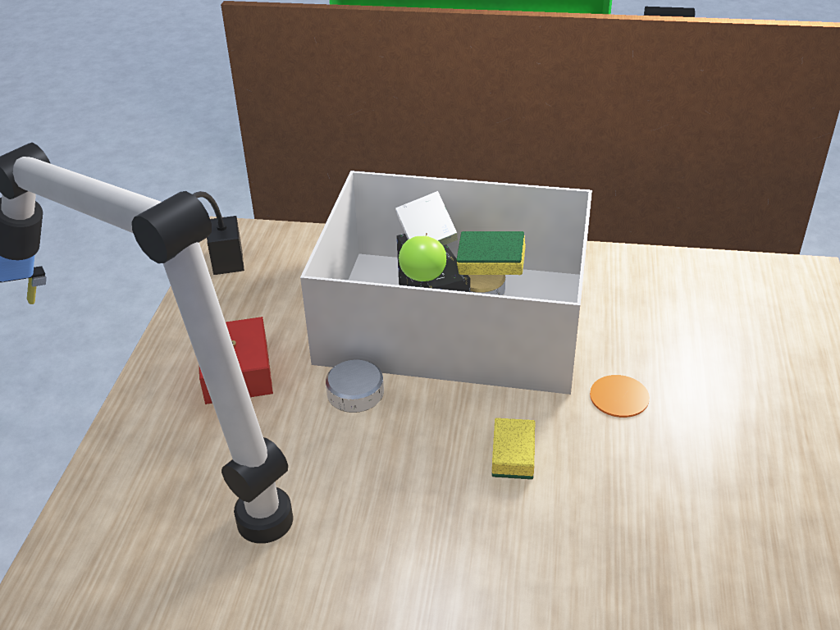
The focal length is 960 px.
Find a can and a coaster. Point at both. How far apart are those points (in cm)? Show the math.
Can: at (354, 385), depth: about 140.6 cm
Coaster: at (619, 395), depth: about 142.2 cm
Offset across the image: about 39.0 cm
Depth offset = 142.2 - 140.6 = 1.6 cm
Straight-line distance = sqrt(offset across the image^2 + depth offset^2) = sqrt(39.0^2 + 1.6^2) = 39.0 cm
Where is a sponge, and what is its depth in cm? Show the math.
Pixel: (513, 449)
Opposite edges: (493, 447), (534, 449)
Size in pixels = sqrt((534 - 493)^2 + (449 - 447)^2) = 41 px
Physical size: about 5.7 cm
Depth = focal length * physical size / size in pixels = 960 * 5.7 / 41 = 133.5 cm
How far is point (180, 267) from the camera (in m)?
1.016
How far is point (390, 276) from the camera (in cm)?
166.2
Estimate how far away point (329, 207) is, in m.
2.088
